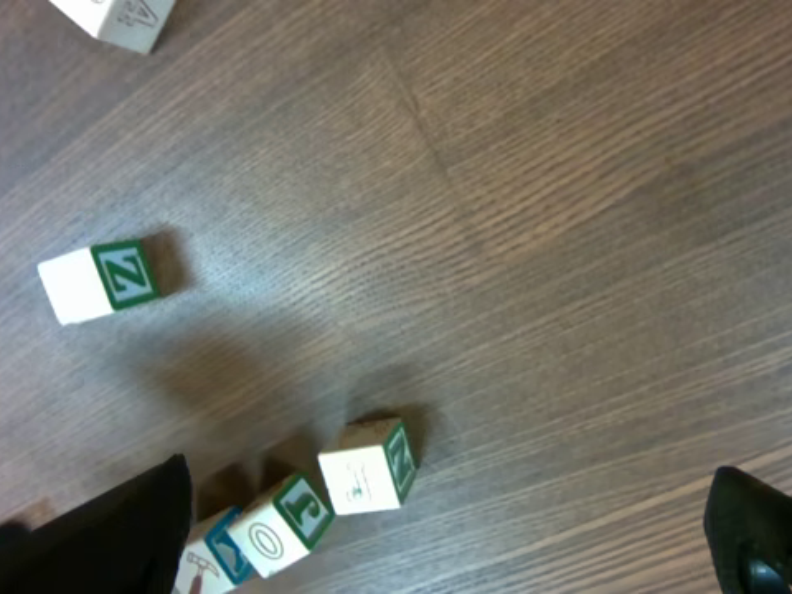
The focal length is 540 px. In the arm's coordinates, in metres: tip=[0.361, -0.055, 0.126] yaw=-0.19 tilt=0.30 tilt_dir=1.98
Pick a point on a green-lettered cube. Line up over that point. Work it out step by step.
Green-lettered cube: pixel (99, 281)
Spot straight below the gripper: (505, 321)
Offset right in the image ≈ -0.171 m
Offset up in the image ≈ 0.015 m
Image right, in the arm's axes = (cos(yaw), sin(yaw)) = (cos(-0.19), sin(-0.19)) = (0.982, -0.189)
Image up, in the arm's axes = (-sin(yaw), cos(yaw)) = (0.189, 0.982)
Move = offset right · image right + offset up · image up = -0.171 · (0.982, -0.189) + 0.015 · (0.189, 0.982) = (-0.165, 0.047) m
Target = tip + move = (0.361, -0.055) + (-0.165, 0.047) = (0.196, -0.008) m
Length of the move = √((-0.165)² + 0.047²) = 0.172 m
Lined up before the move (within 0.02 m)? 0.172 ≥ 0.02, so no
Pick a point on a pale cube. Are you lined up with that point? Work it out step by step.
Pale cube: pixel (213, 563)
Spot straight below the gripper: (505, 321)
Offset right in the image ≈ -0.129 m
Offset up in the image ≈ -0.114 m
Image right, in the arm's axes = (cos(yaw), sin(yaw)) = (cos(-0.19), sin(-0.19)) = (0.982, -0.189)
Image up, in the arm's axes = (-sin(yaw), cos(yaw)) = (0.189, 0.982)
Move = offset right · image right + offset up · image up = -0.129 · (0.982, -0.189) + (-0.114) · (0.189, 0.982) = (-0.148, -0.088) m
Target = tip + move = (0.361, -0.055) + (-0.148, -0.088) = (0.213, -0.143) m
Length of the move = √((-0.148)² + (-0.088)²) = 0.172 m
Lined up (within 0.02 m)? 0.172 ≥ 0.02, so no
